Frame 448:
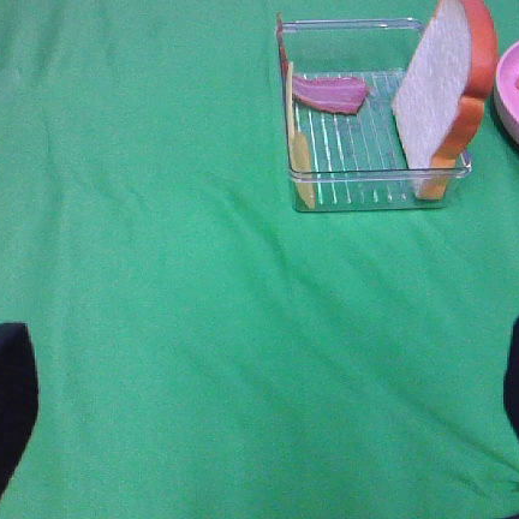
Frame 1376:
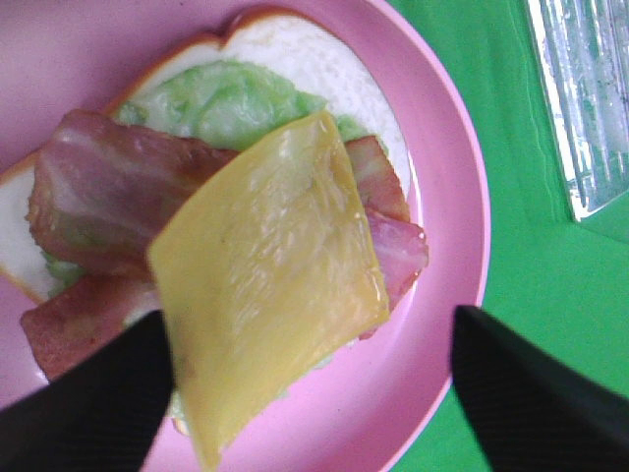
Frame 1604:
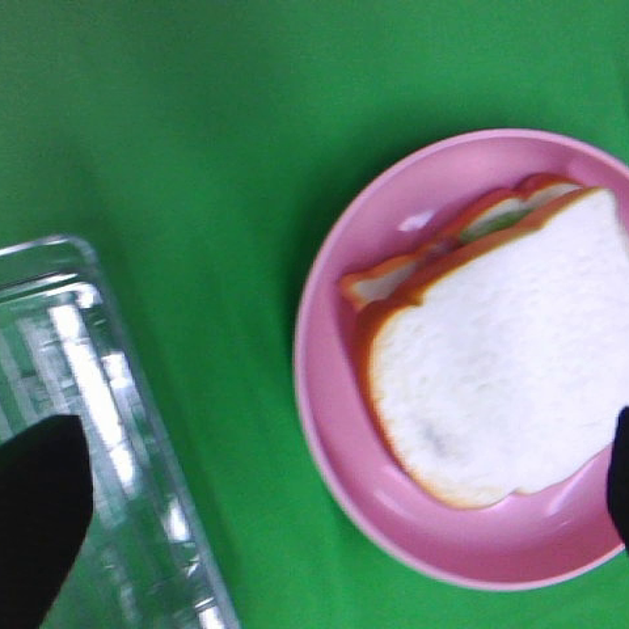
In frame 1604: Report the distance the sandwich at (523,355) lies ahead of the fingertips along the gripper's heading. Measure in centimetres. 15.2 cm
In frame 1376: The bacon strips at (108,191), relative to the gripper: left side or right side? Left
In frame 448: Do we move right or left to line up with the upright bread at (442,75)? Right
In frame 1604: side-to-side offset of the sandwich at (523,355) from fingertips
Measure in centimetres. Right 7.8 cm
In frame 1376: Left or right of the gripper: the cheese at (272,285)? Left
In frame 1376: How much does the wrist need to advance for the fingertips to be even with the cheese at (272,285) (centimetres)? 2.6 cm
